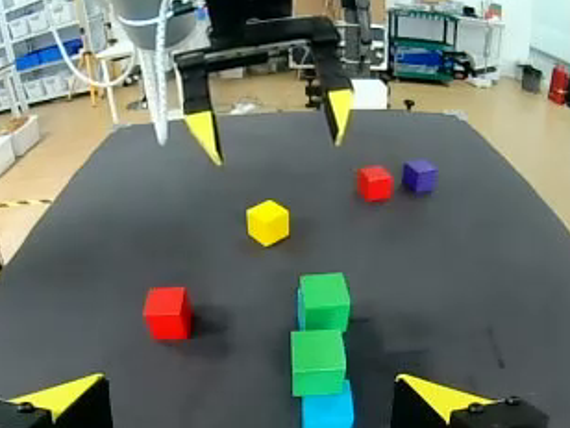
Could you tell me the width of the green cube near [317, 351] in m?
0.029 meters
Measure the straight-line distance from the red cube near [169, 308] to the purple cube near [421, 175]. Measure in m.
0.328 meters
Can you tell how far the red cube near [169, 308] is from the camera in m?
0.290 meters
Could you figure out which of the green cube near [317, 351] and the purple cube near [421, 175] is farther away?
the purple cube
